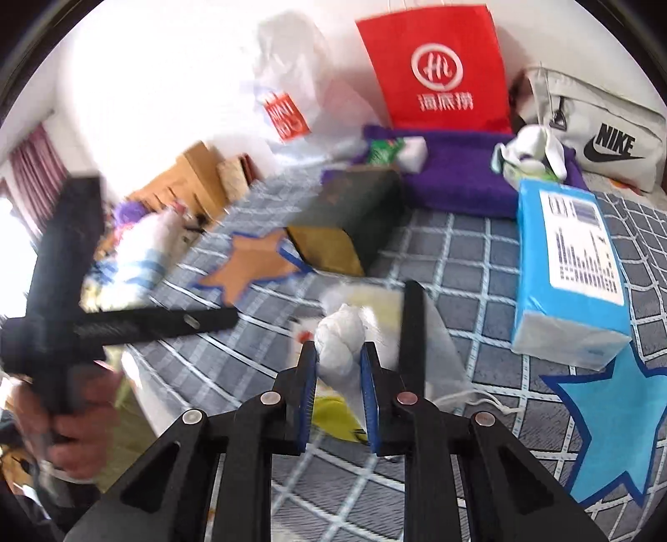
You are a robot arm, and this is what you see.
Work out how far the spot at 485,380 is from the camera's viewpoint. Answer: 14.5 cm
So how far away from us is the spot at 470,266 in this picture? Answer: 21.3 cm
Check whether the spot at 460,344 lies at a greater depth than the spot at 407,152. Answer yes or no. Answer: no
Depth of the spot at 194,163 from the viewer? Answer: 74.9 cm
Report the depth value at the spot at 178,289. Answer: 34.1 cm
